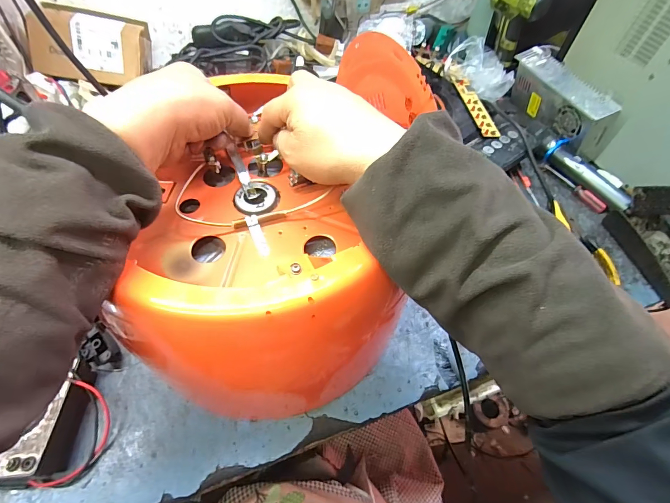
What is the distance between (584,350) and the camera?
0.213 metres

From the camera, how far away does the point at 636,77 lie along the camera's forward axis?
581 millimetres

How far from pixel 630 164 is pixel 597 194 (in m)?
0.095

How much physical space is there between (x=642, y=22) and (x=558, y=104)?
5.86 inches

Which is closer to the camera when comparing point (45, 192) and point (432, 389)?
point (45, 192)

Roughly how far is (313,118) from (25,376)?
240 mm

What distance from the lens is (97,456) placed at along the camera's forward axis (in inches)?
14.26

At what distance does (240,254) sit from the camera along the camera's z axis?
0.318 m

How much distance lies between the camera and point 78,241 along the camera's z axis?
20.4 centimetres

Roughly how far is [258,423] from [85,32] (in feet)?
2.348

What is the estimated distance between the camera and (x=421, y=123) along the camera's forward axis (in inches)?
9.27

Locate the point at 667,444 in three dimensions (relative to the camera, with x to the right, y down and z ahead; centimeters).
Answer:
(17.7, 10.3, 18.8)

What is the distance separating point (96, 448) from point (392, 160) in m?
0.405

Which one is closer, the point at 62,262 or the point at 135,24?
the point at 62,262

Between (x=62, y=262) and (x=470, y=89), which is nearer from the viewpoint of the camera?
(x=62, y=262)

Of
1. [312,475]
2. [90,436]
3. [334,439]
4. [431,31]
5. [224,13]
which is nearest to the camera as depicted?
[90,436]

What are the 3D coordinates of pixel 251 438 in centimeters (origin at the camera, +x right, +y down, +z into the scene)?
(-8.9, 20.0, 37.9)

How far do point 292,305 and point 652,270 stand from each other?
1.876ft

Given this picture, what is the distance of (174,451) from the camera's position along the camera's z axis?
370 millimetres

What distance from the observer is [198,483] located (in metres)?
0.354

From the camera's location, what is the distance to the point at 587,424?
0.216 metres

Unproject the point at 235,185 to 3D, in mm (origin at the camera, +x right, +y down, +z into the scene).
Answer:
(-103, -68, 365)

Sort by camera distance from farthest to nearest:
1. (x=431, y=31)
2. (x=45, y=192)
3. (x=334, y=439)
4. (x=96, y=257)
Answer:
(x=431, y=31) → (x=334, y=439) → (x=96, y=257) → (x=45, y=192)
